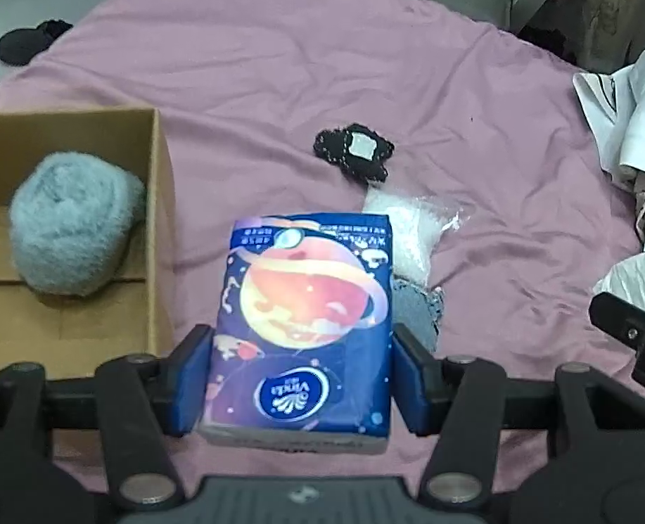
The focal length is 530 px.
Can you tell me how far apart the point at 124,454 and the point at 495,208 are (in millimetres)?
418

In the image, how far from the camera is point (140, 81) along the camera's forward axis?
445 millimetres

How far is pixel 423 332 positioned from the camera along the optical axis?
34.1 centimetres

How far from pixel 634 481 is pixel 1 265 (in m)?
0.385

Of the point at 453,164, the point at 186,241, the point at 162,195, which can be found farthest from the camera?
the point at 453,164

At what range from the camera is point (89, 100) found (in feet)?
1.366

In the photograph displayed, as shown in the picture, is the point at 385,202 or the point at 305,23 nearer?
the point at 385,202

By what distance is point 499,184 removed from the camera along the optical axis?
17.97 inches

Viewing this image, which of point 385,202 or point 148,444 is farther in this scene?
point 385,202

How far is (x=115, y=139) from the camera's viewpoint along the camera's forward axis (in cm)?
32.1

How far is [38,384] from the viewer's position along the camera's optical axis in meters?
0.085

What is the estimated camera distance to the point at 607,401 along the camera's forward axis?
84 millimetres

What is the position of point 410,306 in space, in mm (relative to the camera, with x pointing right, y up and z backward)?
(58, -30, -344)

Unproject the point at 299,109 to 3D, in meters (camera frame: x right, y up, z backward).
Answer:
(-0.020, 0.139, -0.465)

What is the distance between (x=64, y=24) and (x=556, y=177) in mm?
1157

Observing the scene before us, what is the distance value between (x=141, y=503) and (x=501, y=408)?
0.194 ft

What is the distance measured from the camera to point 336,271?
0.477 ft

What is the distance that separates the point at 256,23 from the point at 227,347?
47.6 cm

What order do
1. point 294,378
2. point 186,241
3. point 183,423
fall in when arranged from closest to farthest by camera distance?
point 183,423
point 294,378
point 186,241

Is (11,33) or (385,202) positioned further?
(11,33)

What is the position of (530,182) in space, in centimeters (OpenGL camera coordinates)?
(19.7, 7.2, -46.5)

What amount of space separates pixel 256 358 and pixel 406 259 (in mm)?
245

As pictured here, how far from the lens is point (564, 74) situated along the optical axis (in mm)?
559
